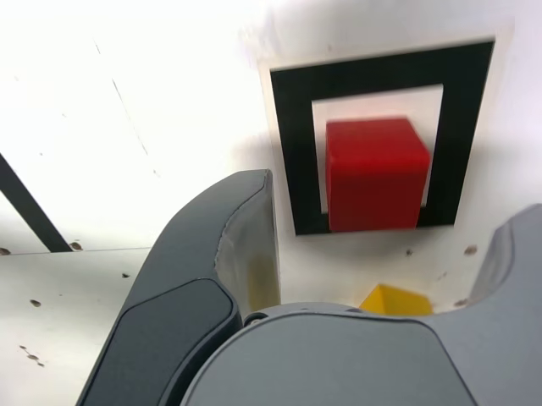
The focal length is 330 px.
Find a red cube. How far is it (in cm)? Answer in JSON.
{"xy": [377, 158], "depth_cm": 13.5}
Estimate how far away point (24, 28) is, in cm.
15.4
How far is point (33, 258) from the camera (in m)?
0.26
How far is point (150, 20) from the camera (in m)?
0.15
